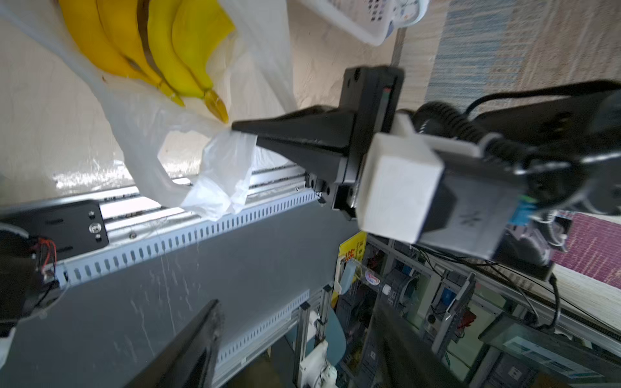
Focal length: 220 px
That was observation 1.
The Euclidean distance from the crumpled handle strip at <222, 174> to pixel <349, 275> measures 78 cm.
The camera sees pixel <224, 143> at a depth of 15 cm.
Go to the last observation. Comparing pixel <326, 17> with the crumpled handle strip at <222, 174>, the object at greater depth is pixel <326, 17>.
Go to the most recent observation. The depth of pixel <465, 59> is 60 cm.
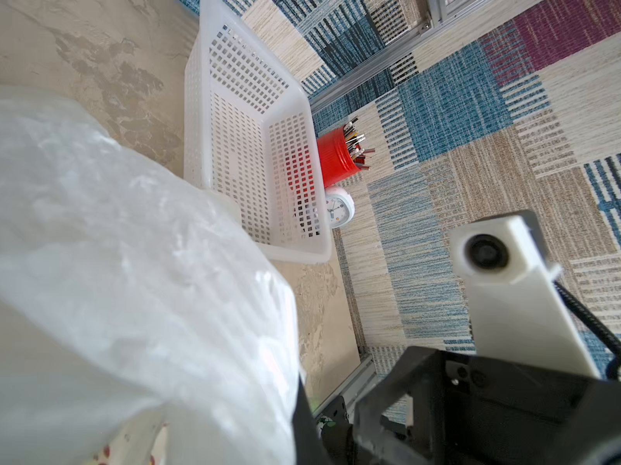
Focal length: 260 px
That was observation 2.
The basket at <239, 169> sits 46 cm from the camera.
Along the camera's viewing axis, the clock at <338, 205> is 63 cm out.
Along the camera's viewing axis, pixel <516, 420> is 14 cm out.
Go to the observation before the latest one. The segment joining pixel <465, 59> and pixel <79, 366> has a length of 105 cm.
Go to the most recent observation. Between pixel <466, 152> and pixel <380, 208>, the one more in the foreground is pixel <466, 152>.
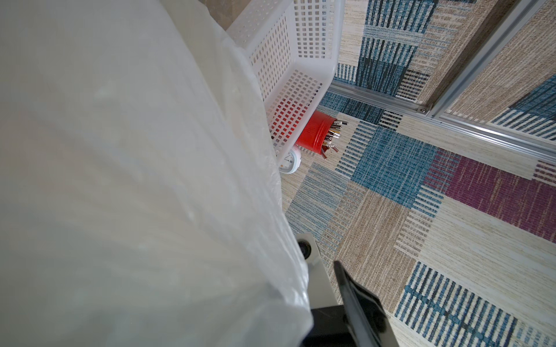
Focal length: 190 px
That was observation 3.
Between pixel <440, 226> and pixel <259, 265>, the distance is 70 cm.
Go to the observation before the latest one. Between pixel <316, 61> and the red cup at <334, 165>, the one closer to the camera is the red cup at <334, 165>.
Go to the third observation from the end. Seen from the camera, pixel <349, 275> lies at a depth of 82 cm.
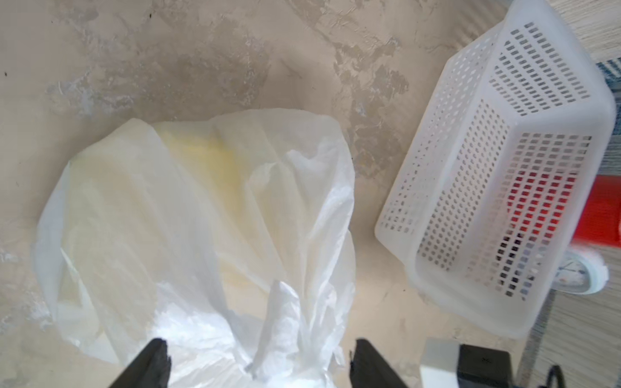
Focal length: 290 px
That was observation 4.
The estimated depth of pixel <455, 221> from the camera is 52 cm.
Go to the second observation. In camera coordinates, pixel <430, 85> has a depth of 69 cm.
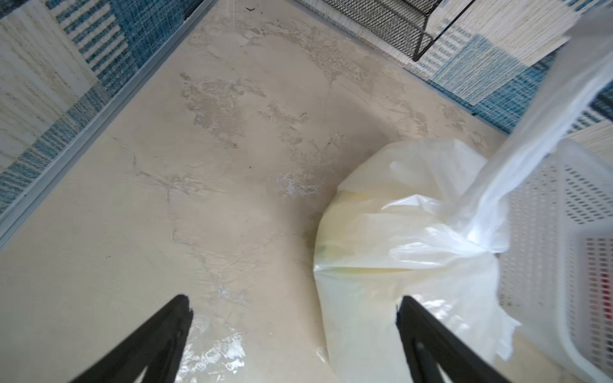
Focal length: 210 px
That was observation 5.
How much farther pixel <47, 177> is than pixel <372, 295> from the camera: 7 cm.
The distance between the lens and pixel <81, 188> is 26 cm.
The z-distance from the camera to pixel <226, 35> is 39 cm.
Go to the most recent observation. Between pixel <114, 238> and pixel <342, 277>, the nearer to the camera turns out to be pixel <342, 277>.
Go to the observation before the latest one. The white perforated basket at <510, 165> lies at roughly 54 cm from the camera.
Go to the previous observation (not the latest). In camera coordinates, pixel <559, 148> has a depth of 51 cm.
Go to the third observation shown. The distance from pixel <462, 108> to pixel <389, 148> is 21 cm.
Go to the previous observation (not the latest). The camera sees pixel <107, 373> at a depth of 28 cm.
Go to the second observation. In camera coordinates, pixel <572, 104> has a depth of 55 cm.
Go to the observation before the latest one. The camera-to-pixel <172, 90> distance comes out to 29 cm.
